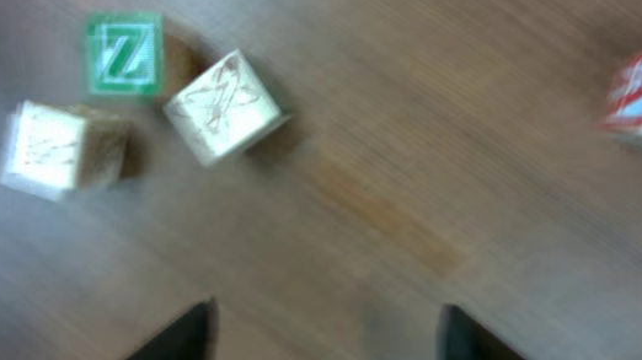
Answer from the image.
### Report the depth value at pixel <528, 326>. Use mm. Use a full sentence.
In this image, the depth of pixel <528, 326> is roughly 181 mm.

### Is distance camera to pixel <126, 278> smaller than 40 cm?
yes

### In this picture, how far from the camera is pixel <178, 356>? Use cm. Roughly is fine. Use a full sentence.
From the lens, pixel <178, 356> is about 7 cm away.

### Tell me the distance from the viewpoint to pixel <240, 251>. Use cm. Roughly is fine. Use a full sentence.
Measured from the camera, pixel <240, 251> is 19 cm away.

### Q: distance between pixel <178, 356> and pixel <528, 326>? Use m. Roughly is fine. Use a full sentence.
distance from pixel <178, 356> to pixel <528, 326> is roughly 0.17 m

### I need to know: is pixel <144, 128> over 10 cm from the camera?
yes

